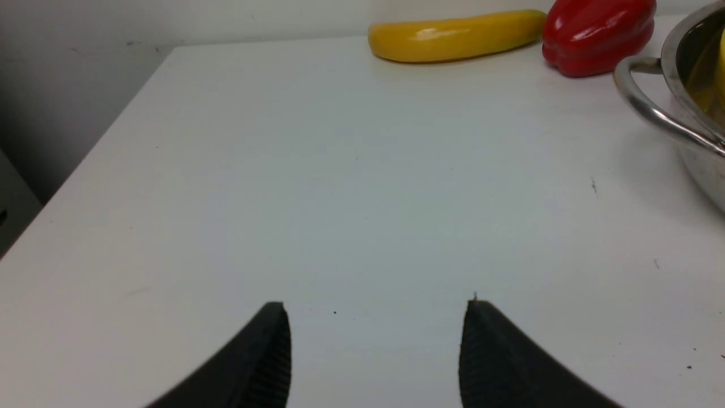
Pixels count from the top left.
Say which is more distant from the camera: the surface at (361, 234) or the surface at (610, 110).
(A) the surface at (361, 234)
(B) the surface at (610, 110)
B
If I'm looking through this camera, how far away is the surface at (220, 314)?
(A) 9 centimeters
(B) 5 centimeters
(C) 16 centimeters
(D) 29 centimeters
D
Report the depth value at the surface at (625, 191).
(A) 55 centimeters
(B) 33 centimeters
B
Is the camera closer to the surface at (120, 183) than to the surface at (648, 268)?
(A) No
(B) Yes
A
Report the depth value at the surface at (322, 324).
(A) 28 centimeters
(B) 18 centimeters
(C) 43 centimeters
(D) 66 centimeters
A
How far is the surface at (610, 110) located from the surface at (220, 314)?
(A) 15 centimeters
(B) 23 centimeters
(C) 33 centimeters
C
